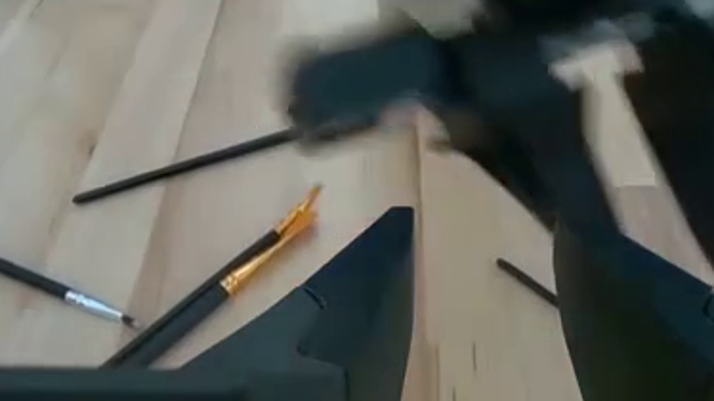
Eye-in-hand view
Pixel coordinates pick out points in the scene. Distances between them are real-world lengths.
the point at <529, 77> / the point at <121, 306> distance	23.3 centimetres.
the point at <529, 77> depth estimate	14.5 centimetres.
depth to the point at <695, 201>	17.7 centimetres.
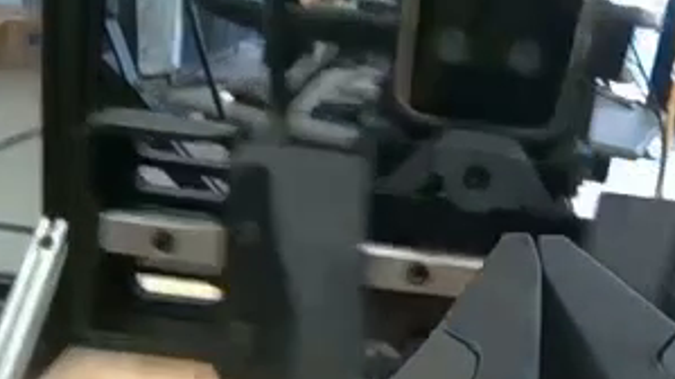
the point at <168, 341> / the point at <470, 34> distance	50.9 centimetres.
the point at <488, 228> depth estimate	18.1 centimetres.
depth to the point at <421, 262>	17.6 centimetres.
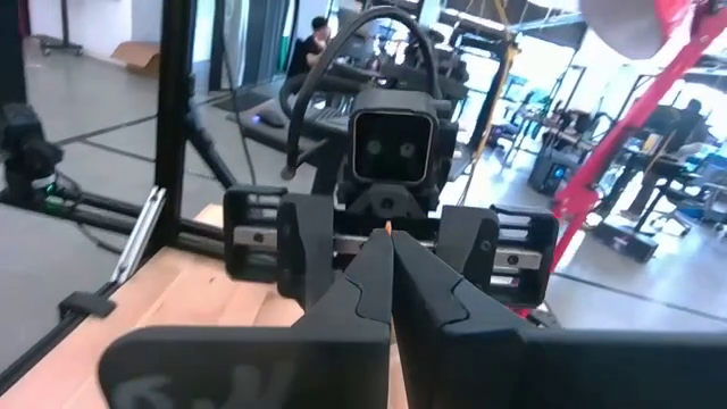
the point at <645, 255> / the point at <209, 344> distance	467.0 centimetres.
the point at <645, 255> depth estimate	367.3 centimetres.
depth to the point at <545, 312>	72.2 centimetres.
